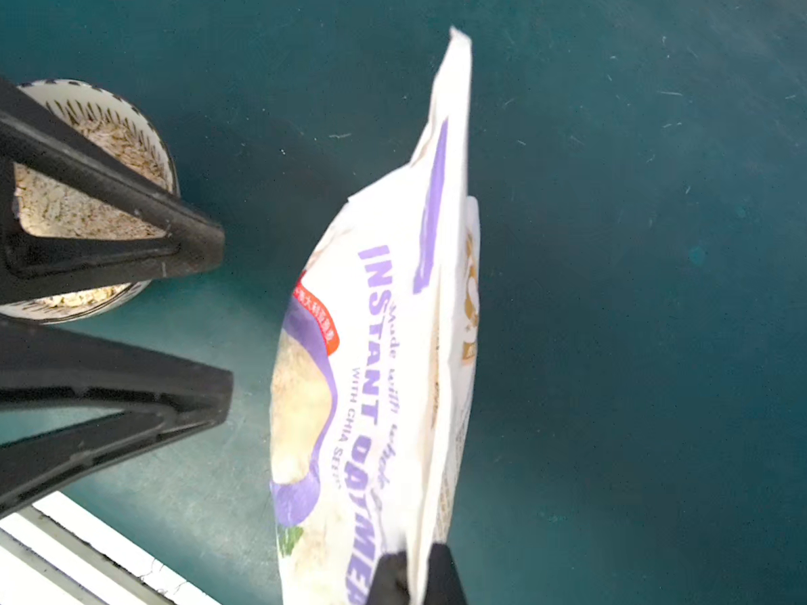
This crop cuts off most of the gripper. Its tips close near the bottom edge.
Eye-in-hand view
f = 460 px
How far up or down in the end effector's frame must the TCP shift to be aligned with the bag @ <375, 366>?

0.026 metres up.

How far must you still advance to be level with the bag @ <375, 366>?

0.042 metres.

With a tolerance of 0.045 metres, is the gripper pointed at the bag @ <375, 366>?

Yes.

